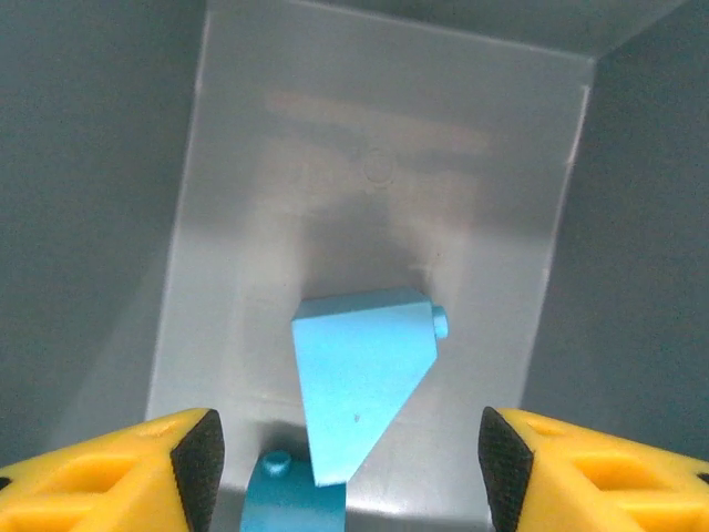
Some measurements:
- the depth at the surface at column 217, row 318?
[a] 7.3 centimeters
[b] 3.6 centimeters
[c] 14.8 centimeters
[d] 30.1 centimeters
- [c] 14.8 centimeters
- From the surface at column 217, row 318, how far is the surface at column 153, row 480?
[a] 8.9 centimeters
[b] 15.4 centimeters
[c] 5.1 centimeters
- [a] 8.9 centimeters
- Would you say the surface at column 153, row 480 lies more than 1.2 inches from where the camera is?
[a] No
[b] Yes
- [b] Yes
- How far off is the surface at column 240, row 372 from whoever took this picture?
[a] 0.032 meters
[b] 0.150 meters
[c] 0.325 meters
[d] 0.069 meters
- [b] 0.150 meters
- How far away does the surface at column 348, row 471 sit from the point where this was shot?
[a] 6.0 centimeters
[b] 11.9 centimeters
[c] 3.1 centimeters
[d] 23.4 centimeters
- [b] 11.9 centimeters
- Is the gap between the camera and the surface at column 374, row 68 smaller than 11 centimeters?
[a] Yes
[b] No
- [b] No
